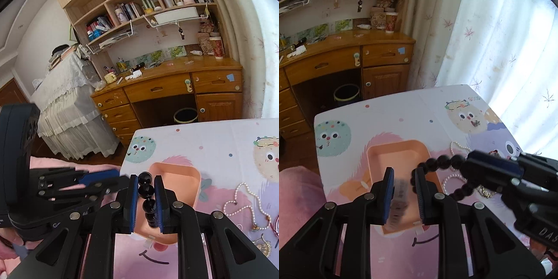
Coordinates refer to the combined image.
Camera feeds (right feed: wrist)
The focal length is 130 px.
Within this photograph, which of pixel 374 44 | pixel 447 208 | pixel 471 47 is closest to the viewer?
pixel 447 208

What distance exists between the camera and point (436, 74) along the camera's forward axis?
68.9cm

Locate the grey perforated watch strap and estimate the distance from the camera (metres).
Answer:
(399,200), 0.255 metres

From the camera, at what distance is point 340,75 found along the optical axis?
2.273 ft

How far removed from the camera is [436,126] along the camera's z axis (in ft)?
1.30

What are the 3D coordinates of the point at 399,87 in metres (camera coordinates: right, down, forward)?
(-0.144, -0.413, 0.986)

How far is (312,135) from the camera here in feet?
2.92

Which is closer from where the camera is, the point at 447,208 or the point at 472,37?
the point at 447,208

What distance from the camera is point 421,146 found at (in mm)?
302

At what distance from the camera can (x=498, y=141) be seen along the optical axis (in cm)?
43.3

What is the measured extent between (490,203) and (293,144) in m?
1.42

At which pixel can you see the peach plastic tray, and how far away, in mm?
[374, 155], 286 mm

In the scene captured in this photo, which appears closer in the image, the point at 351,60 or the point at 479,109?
the point at 479,109

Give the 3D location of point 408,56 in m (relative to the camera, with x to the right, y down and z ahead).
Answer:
(-0.059, -0.567, 0.773)

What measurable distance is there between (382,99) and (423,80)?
0.51 m

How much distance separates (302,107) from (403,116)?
870mm

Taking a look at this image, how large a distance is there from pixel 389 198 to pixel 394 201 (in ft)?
0.63

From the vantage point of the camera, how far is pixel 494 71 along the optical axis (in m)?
0.44

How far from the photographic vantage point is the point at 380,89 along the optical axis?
35.69 inches
